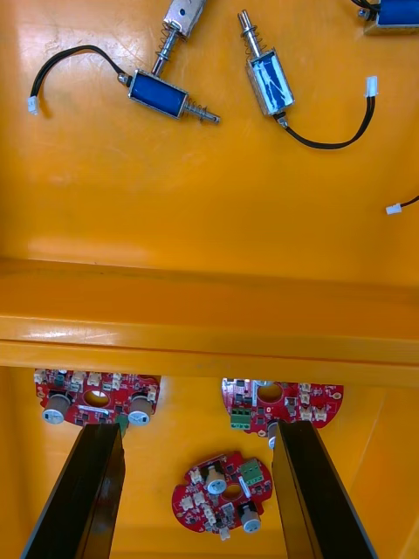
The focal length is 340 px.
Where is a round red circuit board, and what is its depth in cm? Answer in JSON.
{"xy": [244, 404], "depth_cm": 27.0}
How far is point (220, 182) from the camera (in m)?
0.213
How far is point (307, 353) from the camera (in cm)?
18.4
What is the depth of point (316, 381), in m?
0.191
